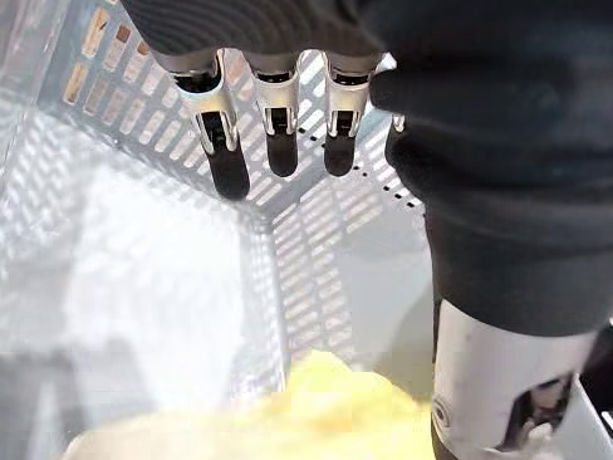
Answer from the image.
Camera distance of pixel (259, 324)?
(A) 8.4 inches (B) 21.8 inches (C) 13.5 inches (D) 35.2 inches
C
How far into the scene is pixel (292, 322), counting from the camera?
(A) 13.9 inches (B) 9.5 inches
A
Could you estimate how far pixel (591, 109) is from the camera?
(A) 1.8 inches (B) 1.0 inches
A
